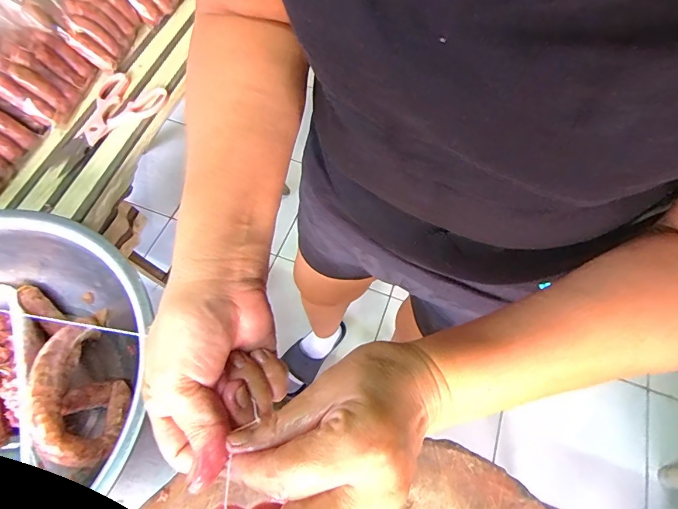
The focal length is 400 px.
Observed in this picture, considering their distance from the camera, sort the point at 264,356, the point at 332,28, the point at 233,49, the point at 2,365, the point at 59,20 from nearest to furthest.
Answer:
the point at 332,28
the point at 264,356
the point at 233,49
the point at 2,365
the point at 59,20

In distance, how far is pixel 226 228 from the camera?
24.6 centimetres

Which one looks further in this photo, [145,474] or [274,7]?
[145,474]

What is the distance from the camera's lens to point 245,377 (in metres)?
0.241

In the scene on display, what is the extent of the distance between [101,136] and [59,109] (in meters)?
0.076

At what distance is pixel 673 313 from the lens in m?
0.222

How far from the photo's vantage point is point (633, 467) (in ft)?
3.470

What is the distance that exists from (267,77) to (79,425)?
18.20 inches

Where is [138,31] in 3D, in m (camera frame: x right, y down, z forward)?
(-0.340, -0.376, 0.673)

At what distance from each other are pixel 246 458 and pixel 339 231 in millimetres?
340

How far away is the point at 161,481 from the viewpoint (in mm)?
463

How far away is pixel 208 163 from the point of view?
26.0 centimetres

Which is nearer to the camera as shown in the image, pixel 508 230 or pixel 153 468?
pixel 508 230

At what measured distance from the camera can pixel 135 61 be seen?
65.6cm

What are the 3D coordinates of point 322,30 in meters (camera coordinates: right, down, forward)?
(-0.008, -0.112, 0.199)

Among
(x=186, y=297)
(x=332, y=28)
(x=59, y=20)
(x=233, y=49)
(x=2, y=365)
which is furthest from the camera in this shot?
(x=59, y=20)

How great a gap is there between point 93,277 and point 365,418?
0.464m

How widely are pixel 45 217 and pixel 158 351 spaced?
1.114 feet

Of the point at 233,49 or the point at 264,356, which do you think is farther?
the point at 233,49

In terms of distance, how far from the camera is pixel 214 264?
234 mm

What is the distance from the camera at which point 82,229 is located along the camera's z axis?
1.410 ft

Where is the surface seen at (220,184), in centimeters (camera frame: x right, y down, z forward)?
(-7.6, -4.5, 25.4)

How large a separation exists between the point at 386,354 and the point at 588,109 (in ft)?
0.487
